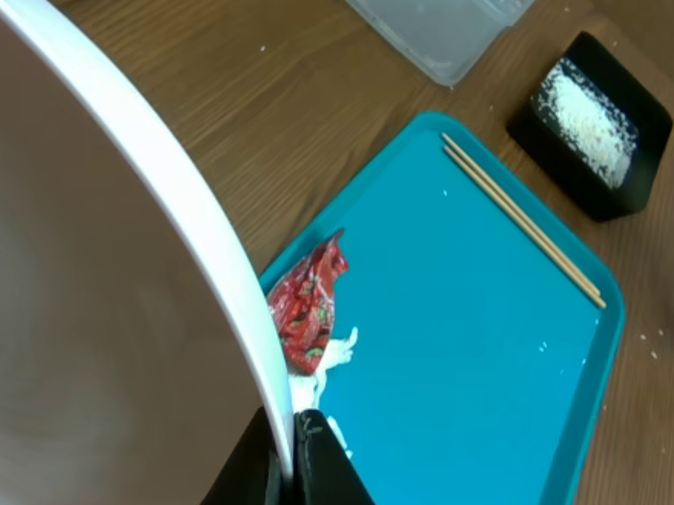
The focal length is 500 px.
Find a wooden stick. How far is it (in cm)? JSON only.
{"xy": [553, 254], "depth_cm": 52.8}
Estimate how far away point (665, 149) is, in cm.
67.8
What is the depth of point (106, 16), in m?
0.421
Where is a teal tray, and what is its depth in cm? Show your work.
Location: (464, 398)
Edge pixels: (319, 215), (580, 475)
Size in pixels = √((580 − 319)² + (475 − 215)²) = 368 px
Physical size ≈ 30.8 cm
Depth = focal length × physical size ÷ size in pixels = 500 × 30.8 ÷ 368 = 41.8 cm
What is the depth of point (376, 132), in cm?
50.2
